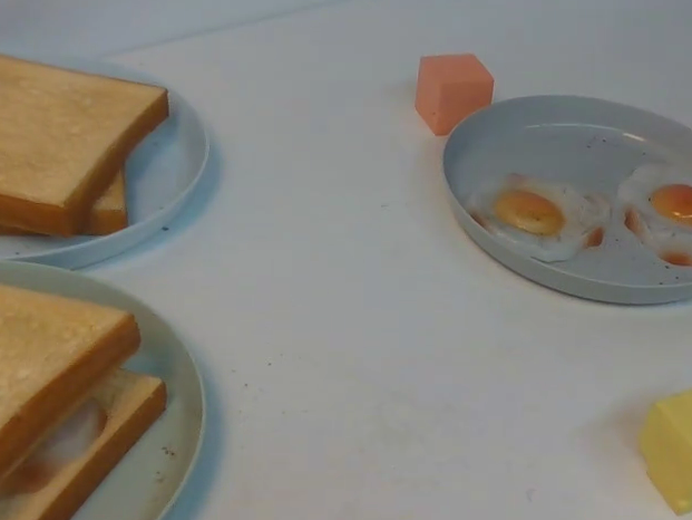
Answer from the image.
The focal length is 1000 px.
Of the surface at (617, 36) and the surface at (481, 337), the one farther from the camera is the surface at (617, 36).
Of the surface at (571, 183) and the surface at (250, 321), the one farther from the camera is the surface at (571, 183).
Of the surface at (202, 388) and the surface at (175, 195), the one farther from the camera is the surface at (175, 195).
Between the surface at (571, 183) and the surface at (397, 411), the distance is 20.7 centimetres.
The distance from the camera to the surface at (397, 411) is 42.4 centimetres.
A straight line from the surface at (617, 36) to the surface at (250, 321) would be 42.2 centimetres long.
